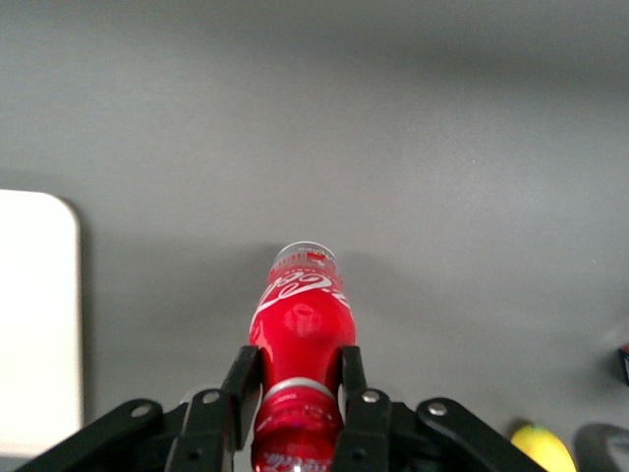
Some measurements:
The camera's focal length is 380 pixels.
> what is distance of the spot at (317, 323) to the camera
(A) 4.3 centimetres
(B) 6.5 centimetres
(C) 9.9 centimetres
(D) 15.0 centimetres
D
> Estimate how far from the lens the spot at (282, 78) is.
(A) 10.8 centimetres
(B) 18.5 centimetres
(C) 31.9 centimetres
C
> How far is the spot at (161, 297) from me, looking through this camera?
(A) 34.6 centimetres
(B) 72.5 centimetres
A
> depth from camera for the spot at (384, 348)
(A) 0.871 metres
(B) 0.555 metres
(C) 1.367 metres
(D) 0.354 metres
D
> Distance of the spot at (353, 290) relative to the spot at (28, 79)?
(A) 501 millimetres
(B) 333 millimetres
B
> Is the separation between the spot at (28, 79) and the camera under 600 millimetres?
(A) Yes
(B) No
A
